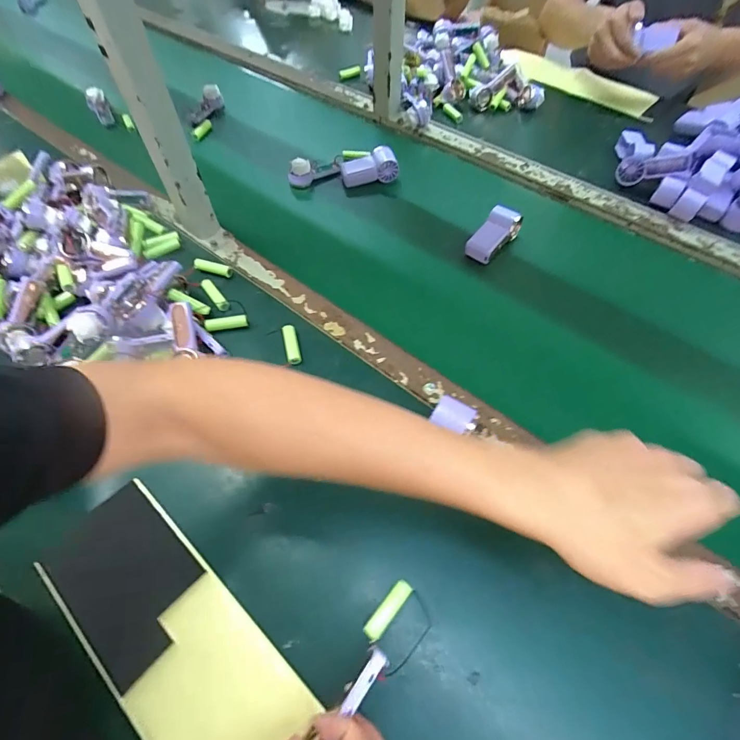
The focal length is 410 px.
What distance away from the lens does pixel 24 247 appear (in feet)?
1.875

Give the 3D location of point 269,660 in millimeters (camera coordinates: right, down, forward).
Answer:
(-87, 251, 357)

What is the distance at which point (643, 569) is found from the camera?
0.232 metres

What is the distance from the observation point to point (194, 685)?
34.2 cm

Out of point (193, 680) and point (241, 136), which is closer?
point (193, 680)

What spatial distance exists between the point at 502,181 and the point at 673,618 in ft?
2.096

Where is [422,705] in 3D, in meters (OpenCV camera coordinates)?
(0.041, 0.266, 0.327)

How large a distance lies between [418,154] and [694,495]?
0.717 m

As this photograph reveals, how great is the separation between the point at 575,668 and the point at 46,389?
437mm

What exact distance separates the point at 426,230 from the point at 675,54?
1.792ft

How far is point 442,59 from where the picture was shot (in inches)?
30.87

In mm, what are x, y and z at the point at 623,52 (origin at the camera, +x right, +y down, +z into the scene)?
(442, -554, 720)

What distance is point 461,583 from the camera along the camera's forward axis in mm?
374

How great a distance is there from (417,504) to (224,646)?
0.209 meters

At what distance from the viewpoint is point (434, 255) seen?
623 mm

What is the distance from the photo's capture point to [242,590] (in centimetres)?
39.5

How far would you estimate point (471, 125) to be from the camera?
82.2 centimetres

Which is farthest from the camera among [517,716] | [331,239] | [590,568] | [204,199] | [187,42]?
[187,42]

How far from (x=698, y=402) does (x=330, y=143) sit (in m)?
0.932

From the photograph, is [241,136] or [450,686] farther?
[241,136]

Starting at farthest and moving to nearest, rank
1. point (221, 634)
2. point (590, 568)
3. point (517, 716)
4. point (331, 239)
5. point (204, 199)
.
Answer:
1. point (331, 239)
2. point (204, 199)
3. point (221, 634)
4. point (517, 716)
5. point (590, 568)

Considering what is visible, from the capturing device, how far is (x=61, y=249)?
56.6cm
